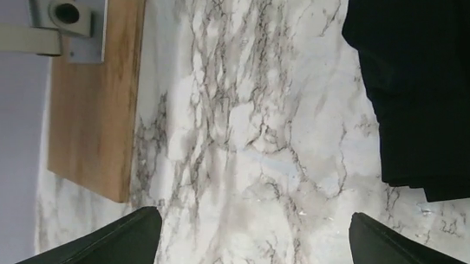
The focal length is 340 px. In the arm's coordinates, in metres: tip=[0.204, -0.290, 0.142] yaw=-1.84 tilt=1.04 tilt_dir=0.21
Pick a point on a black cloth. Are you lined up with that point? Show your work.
Black cloth: pixel (443, 36)
Spot straight below the gripper: (360, 203)
Error right in the image ≈ 0.064 m
Error up in the image ≈ 0.092 m
Image right, in the arm's axes = (cos(yaw), sin(yaw)) = (cos(-1.84), sin(-1.84)) = (-0.266, -0.964)
Image up, in the arm's axes = (-sin(yaw), cos(yaw)) = (0.964, -0.266)
Move = error right * image right + error up * image up = 0.064 * (-0.266, -0.964) + 0.092 * (0.964, -0.266) = (0.072, -0.086) m
Goal = tip + move = (0.204, -0.290) + (0.072, -0.086) = (0.276, -0.376) m
Length of the move = sqrt(0.072^2 + (-0.086)^2) = 0.112 m
Lined up (within 0.02 m)? 0.112 >= 0.02, so no
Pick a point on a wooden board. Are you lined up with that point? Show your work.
Wooden board: pixel (92, 107)
Spot straight below the gripper: (360, 203)
Error right in the image ≈ -0.366 m
Error up in the image ≈ 0.115 m
Image right, in the arm's axes = (cos(yaw), sin(yaw)) = (cos(-1.84), sin(-1.84)) = (-0.266, -0.964)
Image up, in the arm's axes = (-sin(yaw), cos(yaw)) = (0.964, -0.266)
Move = error right * image right + error up * image up = -0.366 * (-0.266, -0.964) + 0.115 * (0.964, -0.266) = (0.208, 0.322) m
Goal = tip + move = (0.204, -0.290) + (0.208, 0.322) = (0.412, 0.032) m
Length of the move = sqrt(0.208^2 + 0.322^2) = 0.383 m
Lined up (within 0.02 m)? 0.383 >= 0.02, so no
